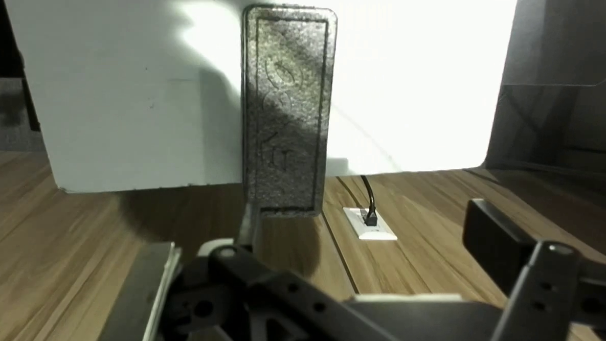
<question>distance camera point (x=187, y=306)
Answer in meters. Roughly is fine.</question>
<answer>The camera is 0.11 m from point (x=187, y=306).</answer>
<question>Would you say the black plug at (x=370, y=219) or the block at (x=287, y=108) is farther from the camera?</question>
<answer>The black plug is further.</answer>
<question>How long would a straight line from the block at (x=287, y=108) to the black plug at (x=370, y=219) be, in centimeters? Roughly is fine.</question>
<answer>The distance is about 64 cm.</answer>
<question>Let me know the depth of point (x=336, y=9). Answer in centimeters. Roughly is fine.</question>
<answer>I'd say 23 cm.</answer>
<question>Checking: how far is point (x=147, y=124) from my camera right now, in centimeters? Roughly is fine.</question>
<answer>24 cm or so.</answer>
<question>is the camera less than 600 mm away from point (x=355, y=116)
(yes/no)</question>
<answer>Yes.</answer>
